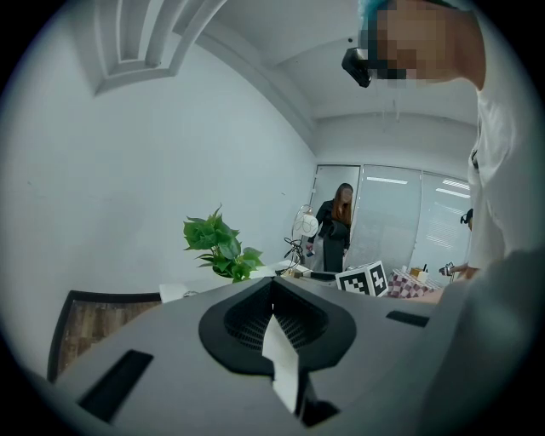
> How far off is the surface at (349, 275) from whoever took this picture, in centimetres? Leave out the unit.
20.8
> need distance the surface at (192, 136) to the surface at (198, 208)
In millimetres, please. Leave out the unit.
631
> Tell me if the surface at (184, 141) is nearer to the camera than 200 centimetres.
Yes
